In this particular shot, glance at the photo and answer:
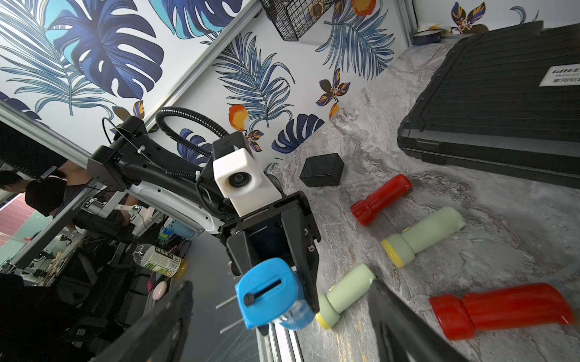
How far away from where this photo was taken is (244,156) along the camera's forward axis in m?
0.17

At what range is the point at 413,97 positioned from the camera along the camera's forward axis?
551 mm

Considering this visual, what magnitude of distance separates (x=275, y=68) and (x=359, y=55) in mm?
308

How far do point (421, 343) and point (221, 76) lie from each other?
71.3 centimetres

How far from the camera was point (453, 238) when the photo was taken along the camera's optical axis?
0.33 m

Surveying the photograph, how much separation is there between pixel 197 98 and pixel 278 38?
0.31 meters

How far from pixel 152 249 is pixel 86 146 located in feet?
1.19

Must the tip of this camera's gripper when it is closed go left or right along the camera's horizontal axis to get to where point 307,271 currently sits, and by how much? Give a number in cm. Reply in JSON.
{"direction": "right", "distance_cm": 2.0}

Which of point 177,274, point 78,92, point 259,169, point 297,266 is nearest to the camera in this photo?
point 297,266

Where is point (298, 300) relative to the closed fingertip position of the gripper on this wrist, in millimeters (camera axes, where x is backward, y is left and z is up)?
(-25, -9, -18)

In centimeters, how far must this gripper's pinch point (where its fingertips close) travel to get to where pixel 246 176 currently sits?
10.3

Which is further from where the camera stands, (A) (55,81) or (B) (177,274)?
(B) (177,274)

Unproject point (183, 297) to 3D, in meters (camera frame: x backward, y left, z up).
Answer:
(-0.088, 0.042, -0.048)

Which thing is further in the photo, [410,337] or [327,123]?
[327,123]

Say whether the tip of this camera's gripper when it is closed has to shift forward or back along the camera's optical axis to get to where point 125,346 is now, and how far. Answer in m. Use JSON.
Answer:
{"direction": "back", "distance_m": 0.035}

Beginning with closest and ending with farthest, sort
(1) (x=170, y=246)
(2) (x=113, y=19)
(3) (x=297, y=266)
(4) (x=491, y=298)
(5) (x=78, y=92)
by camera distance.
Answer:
(3) (x=297, y=266), (4) (x=491, y=298), (2) (x=113, y=19), (5) (x=78, y=92), (1) (x=170, y=246)

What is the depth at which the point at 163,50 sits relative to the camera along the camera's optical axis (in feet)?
1.84

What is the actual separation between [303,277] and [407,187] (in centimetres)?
33.4

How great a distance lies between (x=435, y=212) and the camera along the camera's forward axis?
33.3 cm

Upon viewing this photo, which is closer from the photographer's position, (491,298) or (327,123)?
(491,298)

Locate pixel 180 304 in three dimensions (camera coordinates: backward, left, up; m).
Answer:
(-0.085, 0.042, -0.050)

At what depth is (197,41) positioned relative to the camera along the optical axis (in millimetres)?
571

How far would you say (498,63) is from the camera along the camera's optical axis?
1.195 ft

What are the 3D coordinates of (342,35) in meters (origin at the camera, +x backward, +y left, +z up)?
(-0.671, -0.203, 0.438)

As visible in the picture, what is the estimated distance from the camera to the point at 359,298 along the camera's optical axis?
358 mm

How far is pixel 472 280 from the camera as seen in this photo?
287 millimetres

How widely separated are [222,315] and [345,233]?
0.37 meters
